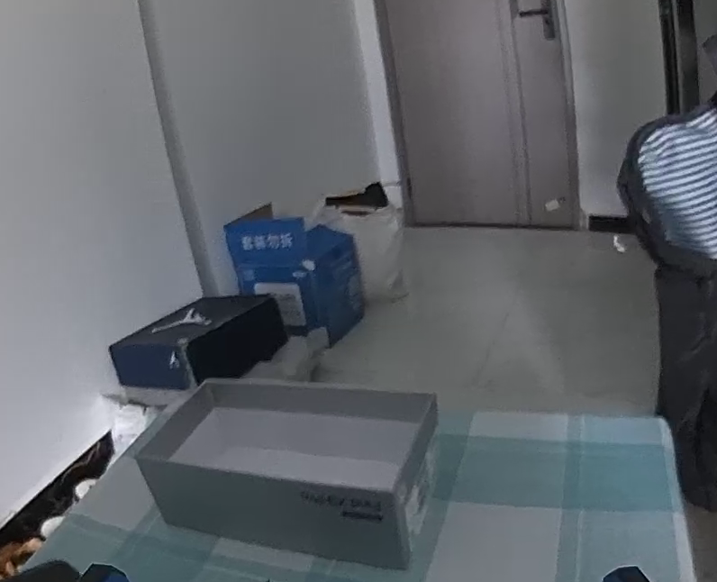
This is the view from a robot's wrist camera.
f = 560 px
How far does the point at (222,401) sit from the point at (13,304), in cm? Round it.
82 centimeters

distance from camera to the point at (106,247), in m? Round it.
1.20 meters

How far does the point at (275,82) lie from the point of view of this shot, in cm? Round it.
184 centimeters

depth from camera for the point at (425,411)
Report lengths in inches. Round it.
14 inches

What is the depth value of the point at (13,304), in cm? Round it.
98 centimeters

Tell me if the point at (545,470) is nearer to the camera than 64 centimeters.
yes

